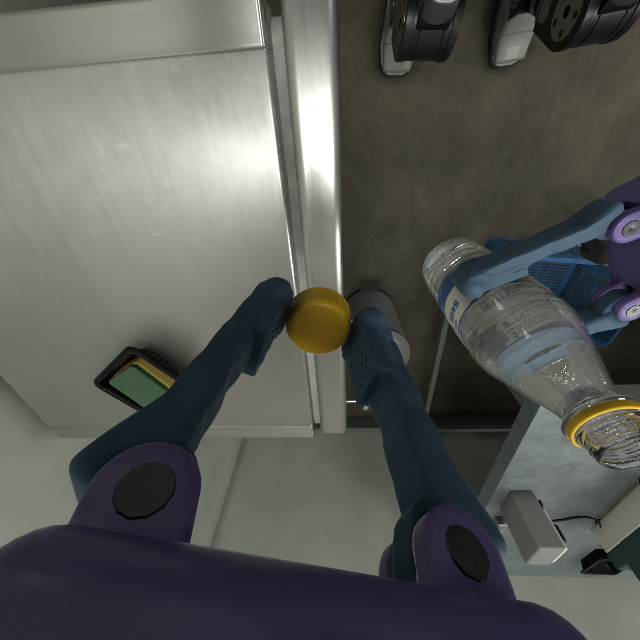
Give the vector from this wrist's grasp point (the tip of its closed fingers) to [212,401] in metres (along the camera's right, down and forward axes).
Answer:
(-0.028, 0.022, -0.063)

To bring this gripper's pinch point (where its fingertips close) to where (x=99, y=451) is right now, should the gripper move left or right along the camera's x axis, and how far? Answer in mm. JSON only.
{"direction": "left", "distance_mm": 41}

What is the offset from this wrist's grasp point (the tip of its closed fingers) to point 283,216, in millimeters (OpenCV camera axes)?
(-42, -119, 184)

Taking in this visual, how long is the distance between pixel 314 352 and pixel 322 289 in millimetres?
31

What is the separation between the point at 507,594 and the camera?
0.174ft

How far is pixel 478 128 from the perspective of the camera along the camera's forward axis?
97.3 cm

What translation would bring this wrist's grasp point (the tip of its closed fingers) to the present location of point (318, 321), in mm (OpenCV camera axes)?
(0, 1, -10)

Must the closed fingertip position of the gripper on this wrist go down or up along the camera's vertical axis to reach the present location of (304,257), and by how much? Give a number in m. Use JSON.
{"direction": "up", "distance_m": 0.081}

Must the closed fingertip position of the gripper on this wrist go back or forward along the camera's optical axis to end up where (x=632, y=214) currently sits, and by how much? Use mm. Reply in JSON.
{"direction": "forward", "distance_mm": 21}

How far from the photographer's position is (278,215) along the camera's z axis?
12.58 inches

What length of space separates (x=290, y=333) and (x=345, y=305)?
1.14 inches

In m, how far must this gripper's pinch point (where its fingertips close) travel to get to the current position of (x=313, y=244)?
0.225

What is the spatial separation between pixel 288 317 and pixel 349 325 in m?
0.028

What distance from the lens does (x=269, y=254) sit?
1.132ft

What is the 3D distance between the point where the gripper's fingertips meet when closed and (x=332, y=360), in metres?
0.311

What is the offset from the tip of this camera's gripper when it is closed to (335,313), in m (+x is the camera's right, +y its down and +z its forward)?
(0.007, -0.003, -0.013)

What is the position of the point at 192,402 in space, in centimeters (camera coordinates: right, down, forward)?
(-3.1, 2.0, 6.7)

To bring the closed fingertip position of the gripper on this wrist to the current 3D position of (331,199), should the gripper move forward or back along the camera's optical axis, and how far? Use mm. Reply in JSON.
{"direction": "forward", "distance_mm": 176}

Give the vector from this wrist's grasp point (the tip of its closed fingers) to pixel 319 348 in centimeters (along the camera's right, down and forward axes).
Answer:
(0.0, 1.4, -0.1)

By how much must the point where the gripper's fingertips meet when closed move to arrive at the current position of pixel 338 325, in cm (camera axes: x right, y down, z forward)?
(0.9, 0.3, -0.9)
